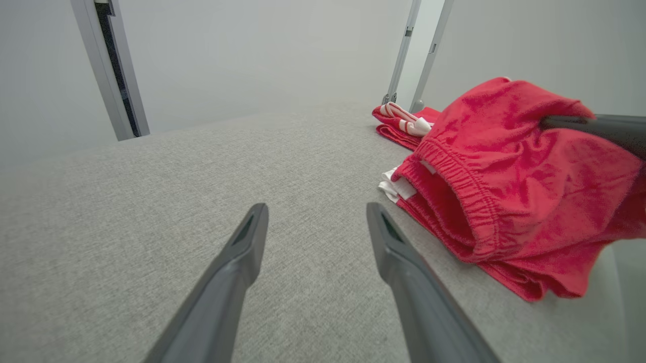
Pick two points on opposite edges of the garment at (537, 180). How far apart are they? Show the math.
Actual span ~ 12.2 cm
Endpoints: (466, 262), (580, 132)
Span in pixels = sqrt((580 - 466)**2 + (262 - 132)**2) = 173 px
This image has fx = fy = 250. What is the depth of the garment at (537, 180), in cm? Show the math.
Depth = focal length * actual span / span in pixels = 250 * 12.2 / 173 = 17.6 cm
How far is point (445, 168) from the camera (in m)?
0.17
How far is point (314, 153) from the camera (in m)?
0.28
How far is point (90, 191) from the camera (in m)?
0.18
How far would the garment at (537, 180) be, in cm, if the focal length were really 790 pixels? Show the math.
Depth = focal length * actual span / span in pixels = 790 * 12.2 / 173 = 55.7 cm
